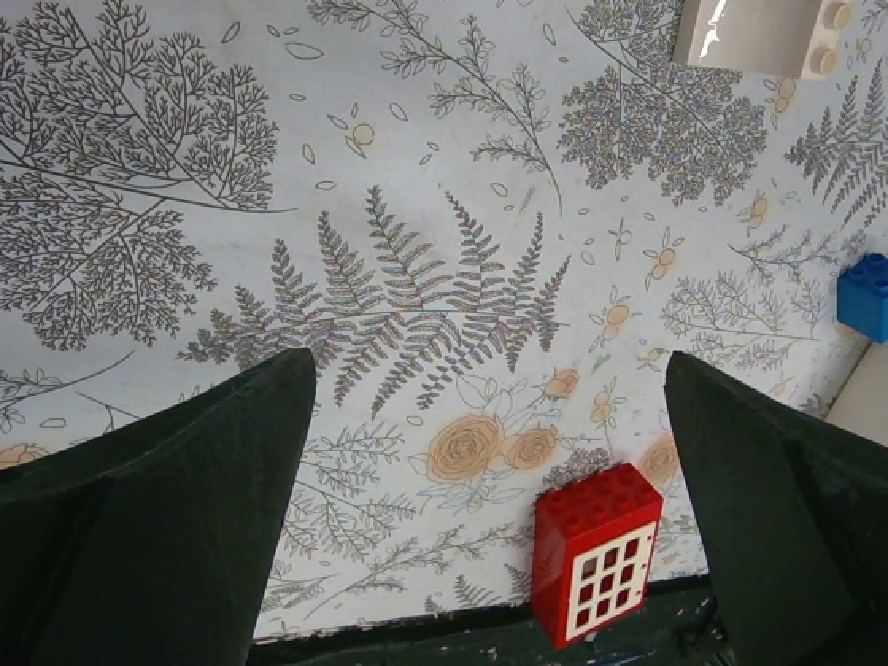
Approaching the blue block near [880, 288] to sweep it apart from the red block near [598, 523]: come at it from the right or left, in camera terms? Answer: Left.
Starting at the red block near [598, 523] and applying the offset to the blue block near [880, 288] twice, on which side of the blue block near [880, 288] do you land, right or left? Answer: Right.
